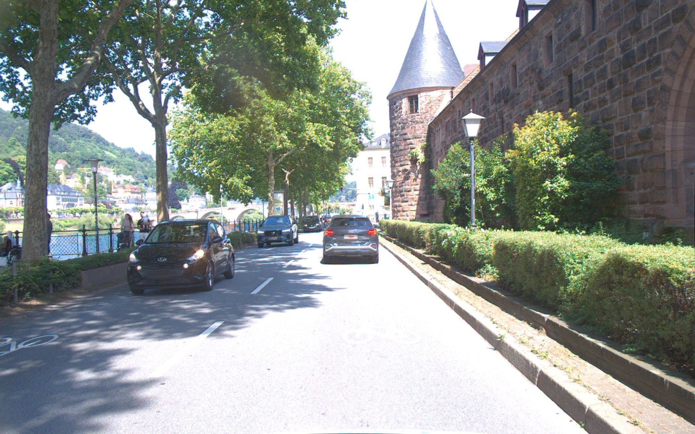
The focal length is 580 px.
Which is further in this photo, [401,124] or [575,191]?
[401,124]

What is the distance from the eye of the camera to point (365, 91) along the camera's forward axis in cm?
5470

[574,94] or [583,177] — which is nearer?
[583,177]

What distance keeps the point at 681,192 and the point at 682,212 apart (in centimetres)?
48

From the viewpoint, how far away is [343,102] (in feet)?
187

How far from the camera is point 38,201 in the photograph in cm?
1525

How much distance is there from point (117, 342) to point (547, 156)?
13665mm

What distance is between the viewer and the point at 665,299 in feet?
15.0

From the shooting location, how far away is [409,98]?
55.5 m

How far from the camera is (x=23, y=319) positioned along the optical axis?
9660 mm

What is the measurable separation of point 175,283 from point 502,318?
24.0ft

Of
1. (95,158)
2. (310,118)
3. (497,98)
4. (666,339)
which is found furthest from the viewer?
(310,118)

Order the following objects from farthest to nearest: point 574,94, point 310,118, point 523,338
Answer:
point 310,118 → point 574,94 → point 523,338

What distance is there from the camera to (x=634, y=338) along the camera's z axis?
5206 millimetres

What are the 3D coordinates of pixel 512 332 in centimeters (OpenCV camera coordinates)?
(186, 132, 683)

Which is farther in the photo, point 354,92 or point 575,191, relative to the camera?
point 354,92

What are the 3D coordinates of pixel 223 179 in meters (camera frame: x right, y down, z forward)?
(-10.88, -2.70, 48.93)

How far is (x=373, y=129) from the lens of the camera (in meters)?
56.0

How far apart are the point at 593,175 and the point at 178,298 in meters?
14.0

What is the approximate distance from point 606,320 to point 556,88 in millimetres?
18166

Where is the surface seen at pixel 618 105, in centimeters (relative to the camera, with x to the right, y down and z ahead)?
(793, -307, 1745)

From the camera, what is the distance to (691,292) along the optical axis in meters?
4.39

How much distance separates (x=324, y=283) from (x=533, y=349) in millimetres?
7777
